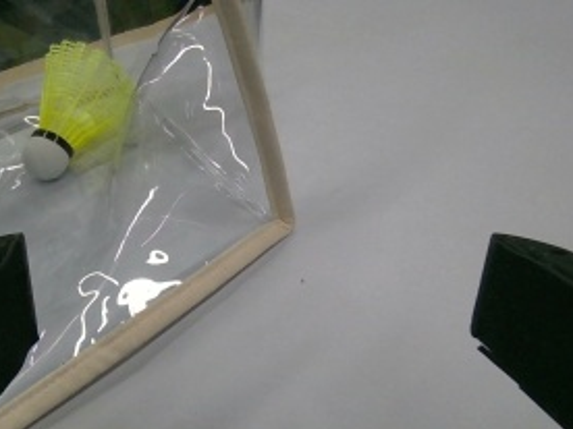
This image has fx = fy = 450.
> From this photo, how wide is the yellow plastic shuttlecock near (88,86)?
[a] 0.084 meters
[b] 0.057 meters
b
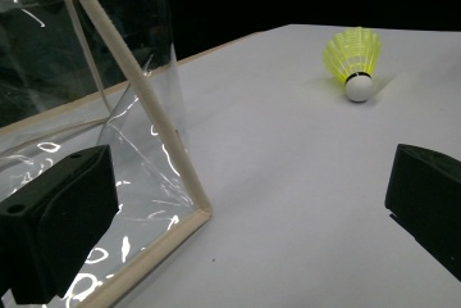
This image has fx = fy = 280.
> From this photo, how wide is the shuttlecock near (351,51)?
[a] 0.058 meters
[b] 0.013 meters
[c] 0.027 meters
a
